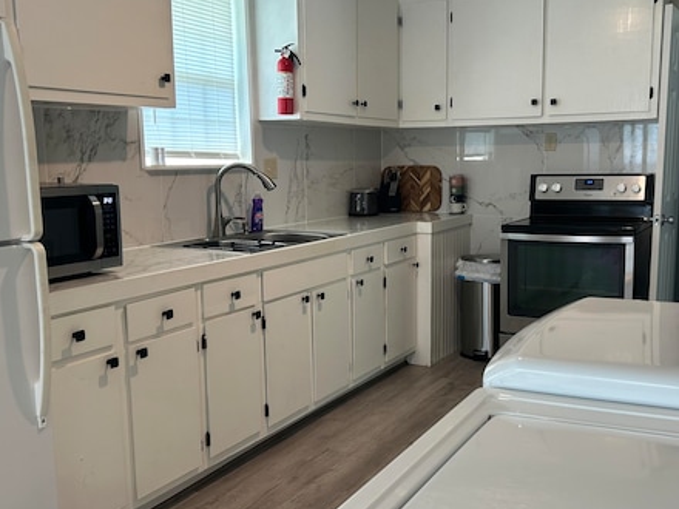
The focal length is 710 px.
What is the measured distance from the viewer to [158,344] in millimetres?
2469

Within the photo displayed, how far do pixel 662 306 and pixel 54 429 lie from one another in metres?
1.75

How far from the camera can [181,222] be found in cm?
333

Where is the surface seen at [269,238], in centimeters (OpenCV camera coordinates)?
(-34, -8, 351)

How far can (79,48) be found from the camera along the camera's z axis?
2.44 meters

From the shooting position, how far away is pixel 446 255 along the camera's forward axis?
14.3ft

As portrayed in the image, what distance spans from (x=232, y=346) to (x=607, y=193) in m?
2.46

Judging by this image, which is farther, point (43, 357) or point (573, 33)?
point (573, 33)

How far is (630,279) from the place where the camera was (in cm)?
358

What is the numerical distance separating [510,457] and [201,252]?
213cm

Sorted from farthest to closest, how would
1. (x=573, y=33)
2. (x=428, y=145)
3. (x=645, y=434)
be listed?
(x=428, y=145), (x=573, y=33), (x=645, y=434)

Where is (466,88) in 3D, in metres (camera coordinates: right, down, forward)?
(0.78, -1.02, 4.33)

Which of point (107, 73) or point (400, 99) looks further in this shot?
point (400, 99)

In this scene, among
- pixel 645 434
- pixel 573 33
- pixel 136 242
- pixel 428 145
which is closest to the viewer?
pixel 645 434

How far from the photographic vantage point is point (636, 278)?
3.67m

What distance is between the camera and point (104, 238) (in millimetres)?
2339

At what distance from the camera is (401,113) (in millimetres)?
4557

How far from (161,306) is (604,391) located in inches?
65.1

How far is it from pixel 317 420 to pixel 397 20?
2541mm

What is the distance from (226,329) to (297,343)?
502 millimetres

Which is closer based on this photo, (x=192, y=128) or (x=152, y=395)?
(x=152, y=395)

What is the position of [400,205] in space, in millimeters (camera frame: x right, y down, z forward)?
(424, -335, 4887)

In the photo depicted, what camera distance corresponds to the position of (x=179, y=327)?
8.39 ft
